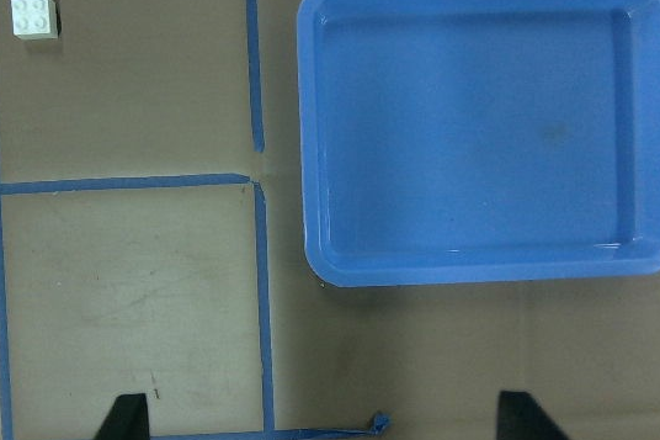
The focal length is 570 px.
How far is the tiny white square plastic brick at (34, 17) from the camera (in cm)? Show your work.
Real size ≈ 3.7 cm
Edges: (12, 19), (56, 16)
Apparent size = sqrt((56 - 12)^2 + (19 - 16)^2) = 44 px
Depth = focal length * real size / apparent size = 570 * 3.7 / 44 = 47.9 cm
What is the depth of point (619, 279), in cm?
53.1
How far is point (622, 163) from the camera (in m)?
0.528
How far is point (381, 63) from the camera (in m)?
0.523
